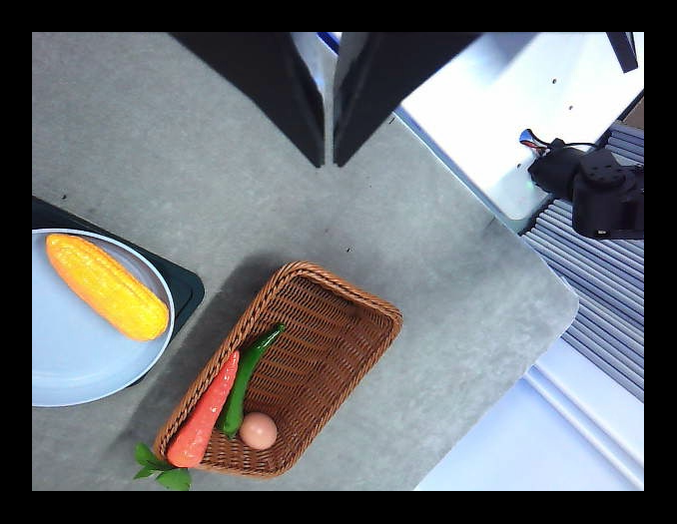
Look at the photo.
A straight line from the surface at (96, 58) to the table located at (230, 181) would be fifteen centimetres long.
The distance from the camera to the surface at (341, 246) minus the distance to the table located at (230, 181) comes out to nine centimetres.
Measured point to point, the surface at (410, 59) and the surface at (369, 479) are eighty-six centimetres apart.
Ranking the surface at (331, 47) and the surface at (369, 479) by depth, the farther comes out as the surface at (369, 479).
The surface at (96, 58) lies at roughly thirty-six centimetres from the camera.
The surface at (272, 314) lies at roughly fifty-four centimetres from the camera.
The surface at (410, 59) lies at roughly seven centimetres from the camera.
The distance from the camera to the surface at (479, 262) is sixty-five centimetres.
